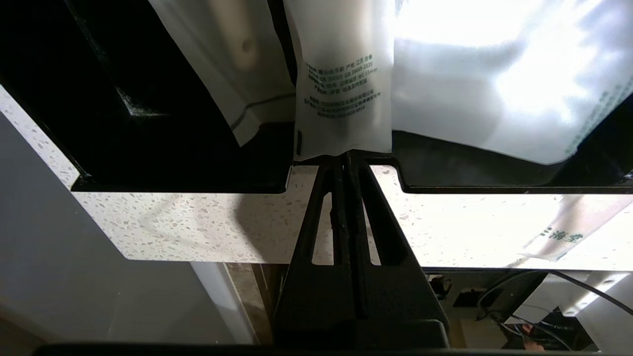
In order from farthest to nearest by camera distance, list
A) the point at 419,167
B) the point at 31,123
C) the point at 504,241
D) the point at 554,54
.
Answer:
1. the point at 504,241
2. the point at 31,123
3. the point at 419,167
4. the point at 554,54

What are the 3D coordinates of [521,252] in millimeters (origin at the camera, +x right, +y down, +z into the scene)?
(147, 51, 229)

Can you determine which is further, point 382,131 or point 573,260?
point 573,260

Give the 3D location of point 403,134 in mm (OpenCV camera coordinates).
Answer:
(35, -19, 131)

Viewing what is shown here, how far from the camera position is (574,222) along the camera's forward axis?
0.658 feet

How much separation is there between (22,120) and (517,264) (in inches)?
12.88

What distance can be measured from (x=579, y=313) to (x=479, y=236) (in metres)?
0.39

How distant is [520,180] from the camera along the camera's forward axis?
115mm

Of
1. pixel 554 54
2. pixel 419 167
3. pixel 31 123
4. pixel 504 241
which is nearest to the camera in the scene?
pixel 554 54

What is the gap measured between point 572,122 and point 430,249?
0.487 ft

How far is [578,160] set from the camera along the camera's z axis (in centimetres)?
11.7

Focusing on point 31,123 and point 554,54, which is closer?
point 554,54

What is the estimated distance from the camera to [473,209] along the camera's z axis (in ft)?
0.66

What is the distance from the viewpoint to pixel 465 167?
0.12 meters

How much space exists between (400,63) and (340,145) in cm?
3.3

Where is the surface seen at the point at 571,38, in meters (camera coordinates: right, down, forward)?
(0.071, -0.040, 0.089)

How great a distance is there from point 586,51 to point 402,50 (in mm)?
50

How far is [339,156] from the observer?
0.12 m

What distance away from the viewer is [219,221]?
0.22 m

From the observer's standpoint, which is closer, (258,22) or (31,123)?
(258,22)

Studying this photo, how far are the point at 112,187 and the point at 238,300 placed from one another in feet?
2.69

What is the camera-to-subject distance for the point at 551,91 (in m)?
0.10

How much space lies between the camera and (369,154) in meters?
0.12
